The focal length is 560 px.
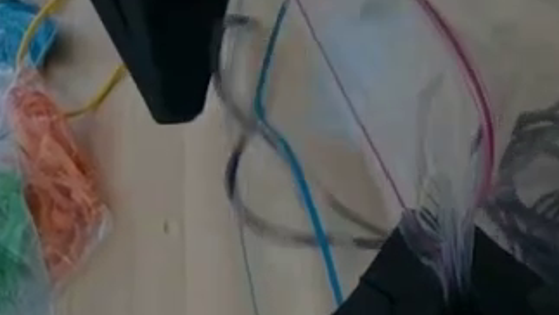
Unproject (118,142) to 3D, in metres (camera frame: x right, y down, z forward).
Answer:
(-0.104, -0.010, 0.402)

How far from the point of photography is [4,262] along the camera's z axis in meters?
0.388

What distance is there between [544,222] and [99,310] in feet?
0.885

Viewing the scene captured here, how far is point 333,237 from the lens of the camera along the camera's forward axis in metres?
0.262

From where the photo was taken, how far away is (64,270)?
393 mm

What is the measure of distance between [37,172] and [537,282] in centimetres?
37.8

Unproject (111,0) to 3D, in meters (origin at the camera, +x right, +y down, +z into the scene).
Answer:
(-0.045, -0.043, 0.163)

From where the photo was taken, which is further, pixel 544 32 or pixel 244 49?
pixel 244 49

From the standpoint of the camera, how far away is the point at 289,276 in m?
0.273

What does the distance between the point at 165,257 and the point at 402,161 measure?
6.15 inches

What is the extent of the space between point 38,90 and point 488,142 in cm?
32.6

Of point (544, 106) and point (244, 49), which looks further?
point (244, 49)

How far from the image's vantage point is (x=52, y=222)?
0.390 m

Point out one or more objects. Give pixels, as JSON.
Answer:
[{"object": "clear bag", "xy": [526, 132]}]

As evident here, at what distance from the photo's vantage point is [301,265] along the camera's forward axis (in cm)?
27.0

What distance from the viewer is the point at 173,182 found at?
0.351 meters

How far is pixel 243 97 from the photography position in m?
0.331

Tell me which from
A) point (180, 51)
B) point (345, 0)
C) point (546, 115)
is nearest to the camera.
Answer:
point (180, 51)
